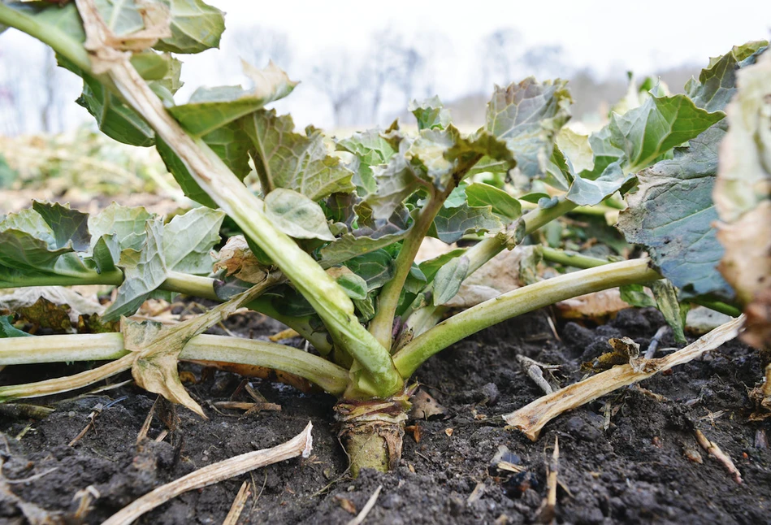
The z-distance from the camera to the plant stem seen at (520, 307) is 245 mm.
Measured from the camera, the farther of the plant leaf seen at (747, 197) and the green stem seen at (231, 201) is the green stem.
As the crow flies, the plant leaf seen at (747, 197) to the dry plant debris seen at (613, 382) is 96 mm.
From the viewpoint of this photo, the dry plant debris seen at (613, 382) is 242 mm away.
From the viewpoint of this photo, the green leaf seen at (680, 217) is 219 mm away.
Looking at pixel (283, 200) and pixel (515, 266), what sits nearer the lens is pixel (283, 200).
